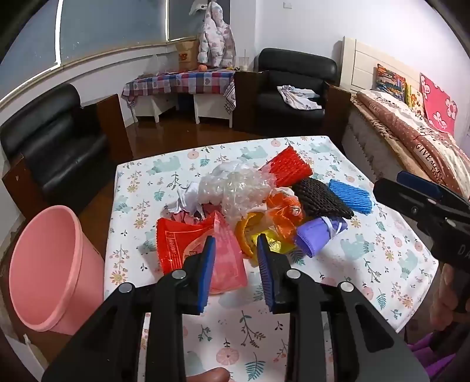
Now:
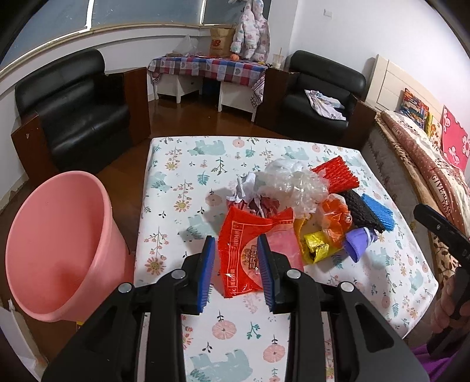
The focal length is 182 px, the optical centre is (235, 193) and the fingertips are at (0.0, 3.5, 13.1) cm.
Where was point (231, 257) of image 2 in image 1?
[173, 263]
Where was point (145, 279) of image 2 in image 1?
[111, 289]
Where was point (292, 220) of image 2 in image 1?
[223, 223]
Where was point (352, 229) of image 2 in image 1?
[306, 221]
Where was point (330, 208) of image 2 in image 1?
[274, 203]
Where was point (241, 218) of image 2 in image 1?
[172, 227]
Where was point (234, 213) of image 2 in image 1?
[165, 224]
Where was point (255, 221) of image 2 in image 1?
[186, 228]
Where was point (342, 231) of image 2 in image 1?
[293, 226]
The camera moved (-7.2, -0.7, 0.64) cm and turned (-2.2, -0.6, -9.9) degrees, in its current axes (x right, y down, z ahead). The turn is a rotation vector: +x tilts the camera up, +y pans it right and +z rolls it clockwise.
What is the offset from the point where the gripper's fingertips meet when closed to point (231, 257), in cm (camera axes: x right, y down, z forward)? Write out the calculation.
Same point in image 1: (173, 263)
Lens distortion: too large to triangulate
Estimated depth ≈ 17.3 cm
Right of the camera ≈ -0.5 cm
Down from the camera ≈ 6.3 cm
From the fingertips = (right, down, depth) - fingertips = (-0.5, 6.3, 17.3) - (0.0, 3.5, 13.1) = (-0.5, 2.8, 4.2) cm
Between the fingers? no
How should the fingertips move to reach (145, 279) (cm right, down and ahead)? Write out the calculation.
Same point in image 1: (111, 289)
Lens distortion: too large to triangulate
Estimated depth ≈ 15.6 cm
Right of the camera ≈ -9.3 cm
Down from the camera ≈ 8.8 cm
From the fingertips = (right, down, depth) - fingertips = (-9.3, 8.8, 15.6) - (0.0, 3.5, 13.1) = (-9.3, 5.3, 2.5) cm
Between the fingers? no
